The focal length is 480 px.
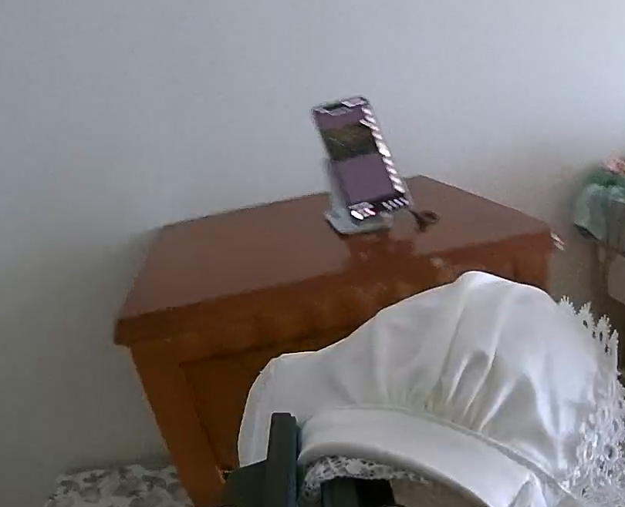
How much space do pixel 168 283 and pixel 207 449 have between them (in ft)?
0.635

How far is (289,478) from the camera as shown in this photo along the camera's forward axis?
85 mm

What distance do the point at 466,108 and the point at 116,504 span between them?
40.29 inches

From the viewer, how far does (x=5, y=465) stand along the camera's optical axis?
86.1 cm

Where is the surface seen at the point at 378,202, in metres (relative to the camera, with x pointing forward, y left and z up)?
(0.551, -0.077, 0.061)

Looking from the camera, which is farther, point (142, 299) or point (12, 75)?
point (12, 75)

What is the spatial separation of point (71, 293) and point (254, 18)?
582 mm

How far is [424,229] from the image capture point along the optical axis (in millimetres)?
541

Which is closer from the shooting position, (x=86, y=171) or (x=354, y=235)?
(x=354, y=235)

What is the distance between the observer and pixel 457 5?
76.2 cm

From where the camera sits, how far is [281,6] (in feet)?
2.357

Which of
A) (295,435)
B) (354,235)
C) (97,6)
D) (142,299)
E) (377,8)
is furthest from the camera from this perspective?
(377,8)

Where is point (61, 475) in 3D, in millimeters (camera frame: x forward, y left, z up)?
(870, 569, -489)

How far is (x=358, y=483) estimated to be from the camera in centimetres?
8.7

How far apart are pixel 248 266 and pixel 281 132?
1.148 ft

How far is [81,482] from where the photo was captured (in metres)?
0.849

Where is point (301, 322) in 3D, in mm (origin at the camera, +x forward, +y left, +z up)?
(469, 11, -69)

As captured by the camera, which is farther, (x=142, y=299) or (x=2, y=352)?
(x=2, y=352)

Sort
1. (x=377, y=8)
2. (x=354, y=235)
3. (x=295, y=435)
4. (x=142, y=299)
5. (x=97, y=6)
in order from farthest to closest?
(x=377, y=8)
(x=97, y=6)
(x=354, y=235)
(x=142, y=299)
(x=295, y=435)

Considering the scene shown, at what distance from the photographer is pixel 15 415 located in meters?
0.834

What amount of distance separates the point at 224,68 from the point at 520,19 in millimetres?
573

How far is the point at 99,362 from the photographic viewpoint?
83.7 cm

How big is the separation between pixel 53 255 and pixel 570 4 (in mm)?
1139
